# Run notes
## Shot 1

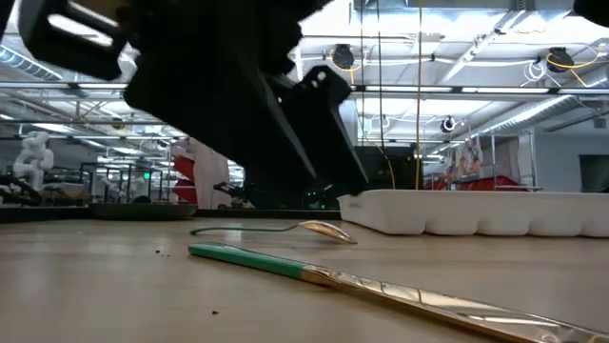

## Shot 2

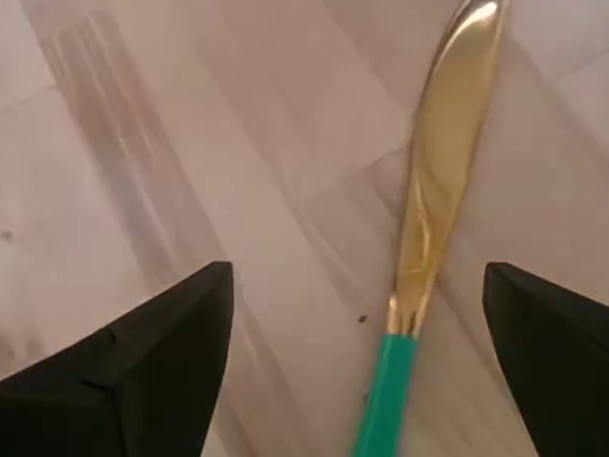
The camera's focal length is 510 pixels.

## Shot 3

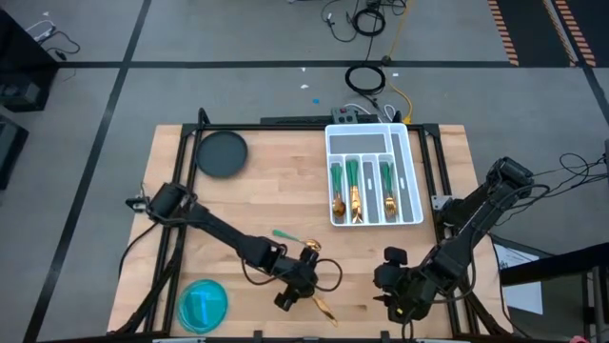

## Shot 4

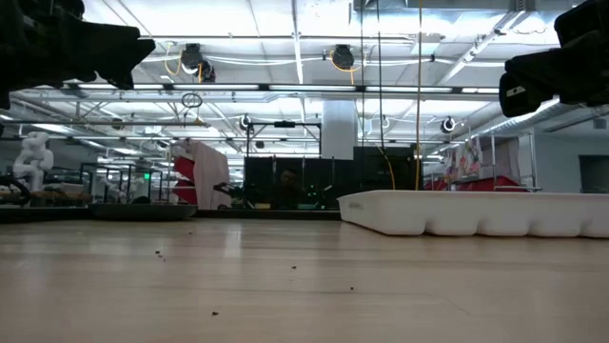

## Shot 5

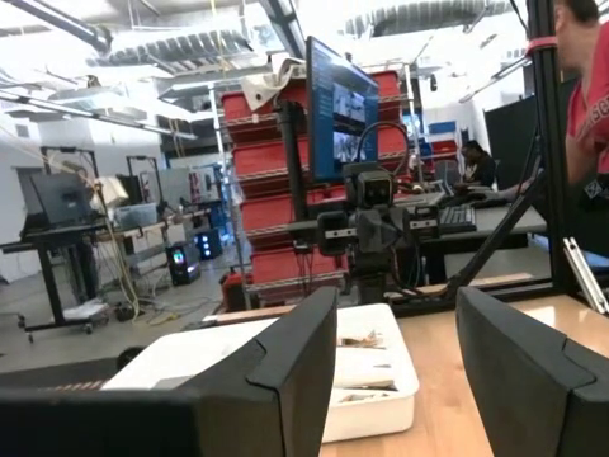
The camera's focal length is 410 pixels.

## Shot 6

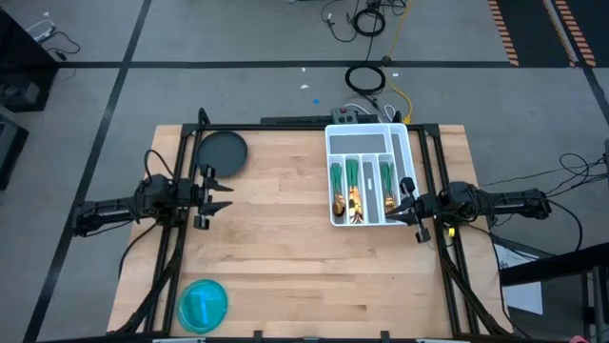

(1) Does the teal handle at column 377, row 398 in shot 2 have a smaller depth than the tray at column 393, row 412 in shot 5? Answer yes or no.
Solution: yes
